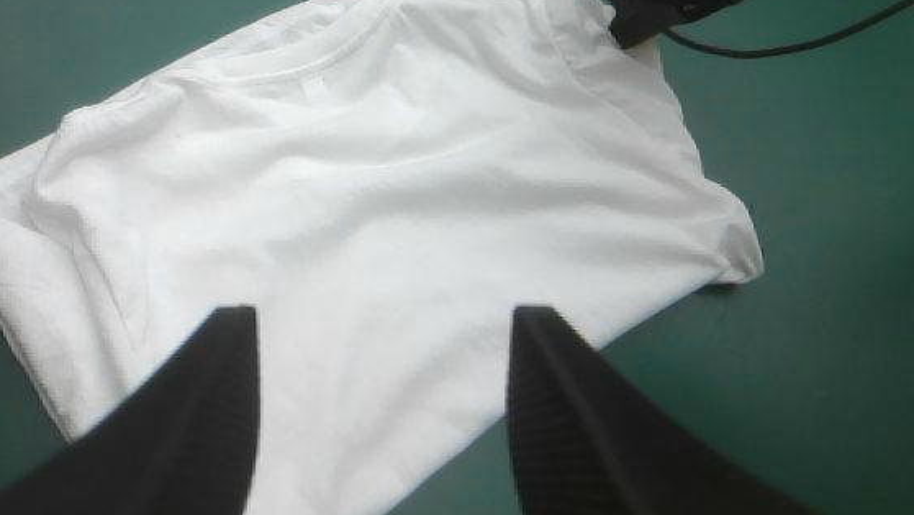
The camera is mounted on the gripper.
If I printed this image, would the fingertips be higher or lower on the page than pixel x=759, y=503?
higher
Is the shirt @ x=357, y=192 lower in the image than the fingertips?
no
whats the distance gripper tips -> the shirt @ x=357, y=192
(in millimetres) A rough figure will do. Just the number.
382
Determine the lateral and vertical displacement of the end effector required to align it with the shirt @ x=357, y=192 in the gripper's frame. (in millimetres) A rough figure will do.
left: 14 / down: 131
